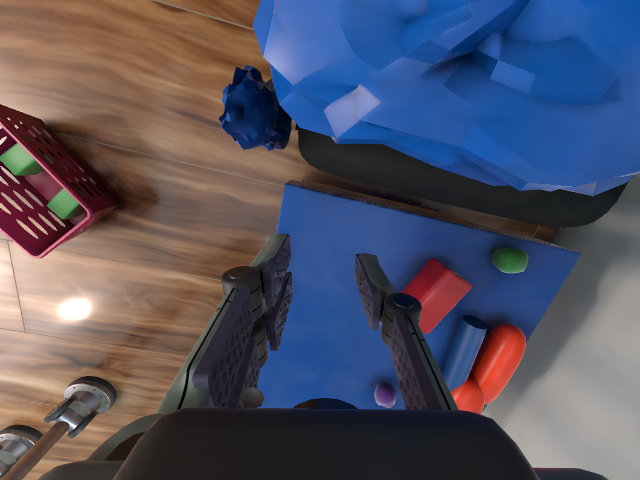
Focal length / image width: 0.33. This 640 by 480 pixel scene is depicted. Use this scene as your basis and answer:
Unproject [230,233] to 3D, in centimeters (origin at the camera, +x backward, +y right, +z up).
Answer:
(-40.8, -16.0, 1.2)

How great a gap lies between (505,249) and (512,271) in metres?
0.019

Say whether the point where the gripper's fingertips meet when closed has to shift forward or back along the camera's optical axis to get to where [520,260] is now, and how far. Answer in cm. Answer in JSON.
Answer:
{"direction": "forward", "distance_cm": 6.2}

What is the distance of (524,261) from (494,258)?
20mm

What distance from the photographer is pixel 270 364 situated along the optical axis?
0.819ft

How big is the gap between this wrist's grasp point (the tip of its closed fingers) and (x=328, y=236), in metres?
0.080

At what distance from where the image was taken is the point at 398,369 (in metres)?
0.080

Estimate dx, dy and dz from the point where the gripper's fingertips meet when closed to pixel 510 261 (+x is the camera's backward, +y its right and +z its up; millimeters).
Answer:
(-64, 161, 5)

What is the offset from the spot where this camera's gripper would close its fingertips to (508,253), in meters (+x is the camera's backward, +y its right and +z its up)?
(-0.066, 0.160, 0.012)

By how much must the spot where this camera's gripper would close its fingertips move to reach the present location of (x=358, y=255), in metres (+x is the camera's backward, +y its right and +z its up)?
(-0.011, 0.022, 0.014)

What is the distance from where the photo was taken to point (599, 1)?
0.073m

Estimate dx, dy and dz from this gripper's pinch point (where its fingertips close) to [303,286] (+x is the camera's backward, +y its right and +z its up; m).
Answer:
(-0.090, -0.018, -0.022)

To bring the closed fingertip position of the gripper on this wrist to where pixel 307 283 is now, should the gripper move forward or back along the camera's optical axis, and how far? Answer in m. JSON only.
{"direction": "forward", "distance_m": 0.089}

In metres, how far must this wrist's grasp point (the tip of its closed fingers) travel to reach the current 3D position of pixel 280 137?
0.130

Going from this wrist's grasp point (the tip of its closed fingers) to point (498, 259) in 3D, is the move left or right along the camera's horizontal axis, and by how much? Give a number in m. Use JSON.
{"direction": "right", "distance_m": 0.156}

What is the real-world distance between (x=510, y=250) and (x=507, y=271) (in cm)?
1.9

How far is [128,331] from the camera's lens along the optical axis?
18.35 inches

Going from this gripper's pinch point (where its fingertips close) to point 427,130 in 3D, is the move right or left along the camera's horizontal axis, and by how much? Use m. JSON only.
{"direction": "right", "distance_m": 0.043}

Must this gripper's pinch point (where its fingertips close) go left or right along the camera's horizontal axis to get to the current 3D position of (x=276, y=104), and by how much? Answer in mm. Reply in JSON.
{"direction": "left", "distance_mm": 32}

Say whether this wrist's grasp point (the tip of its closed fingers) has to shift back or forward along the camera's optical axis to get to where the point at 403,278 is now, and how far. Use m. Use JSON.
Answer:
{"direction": "forward", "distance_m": 0.090}
